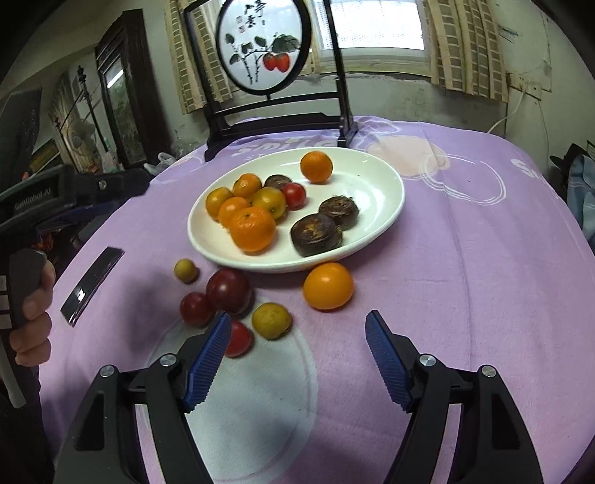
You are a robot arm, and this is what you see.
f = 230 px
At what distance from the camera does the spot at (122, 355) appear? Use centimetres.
16.4 centimetres.
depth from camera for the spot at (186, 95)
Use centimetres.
92.7 centimetres.
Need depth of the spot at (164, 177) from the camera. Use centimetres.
48.0 centimetres.
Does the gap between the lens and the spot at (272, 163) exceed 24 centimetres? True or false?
True.
